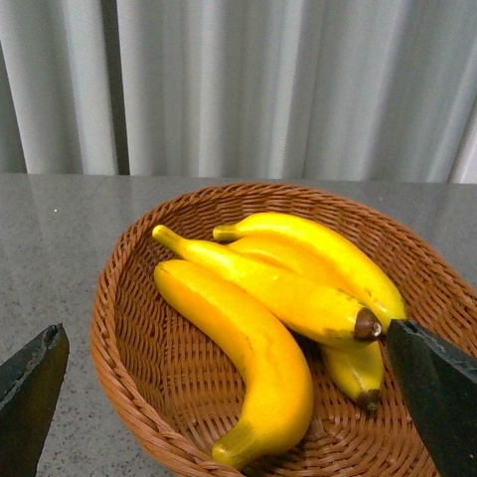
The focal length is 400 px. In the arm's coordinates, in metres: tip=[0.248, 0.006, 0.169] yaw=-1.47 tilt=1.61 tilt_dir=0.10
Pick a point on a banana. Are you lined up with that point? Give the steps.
Banana: at (267, 357)
Spot straight below the gripper: below the picture
Error right in the picture ~ 0.039 m
Error up in the picture ~ 0.101 m
Picture right, in the arm's axes = (cos(yaw), sin(yaw)) = (cos(-1.47), sin(-1.47)) = (0.101, -0.995)
Picture up, in the arm's axes = (-sin(yaw), cos(yaw)) = (0.995, 0.101)
Move = error right * picture right + error up * picture up = 0.039 * (0.101, -0.995) + 0.101 * (0.995, 0.101) = (0.104, -0.029) m
Target = tip + move = (0.248, 0.006) + (0.104, -0.029) = (0.352, -0.023) m
Distance to move = sqrt(0.104**2 + (-0.029)**2) = 0.108 m
Lined up (within 0.02 m)? 0.108 >= 0.02, so no
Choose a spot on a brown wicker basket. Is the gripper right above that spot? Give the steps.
Brown wicker basket: at (173, 387)
Spot straight below the gripper: below the picture
Error right in the picture ~ -0.020 m
Error up in the picture ~ 0.114 m
Picture right, in the arm's axes = (cos(yaw), sin(yaw)) = (cos(-1.47), sin(-1.47)) = (0.101, -0.995)
Picture up, in the arm's axes = (-sin(yaw), cos(yaw)) = (0.995, 0.101)
Move = error right * picture right + error up * picture up = -0.020 * (0.101, -0.995) + 0.114 * (0.995, 0.101) = (0.111, 0.031) m
Target = tip + move = (0.248, 0.006) + (0.111, 0.031) = (0.359, 0.037) m
Distance to move = sqrt(0.111**2 + 0.031**2) = 0.115 m
Lined up (within 0.02 m)? 0.115 >= 0.02, so no
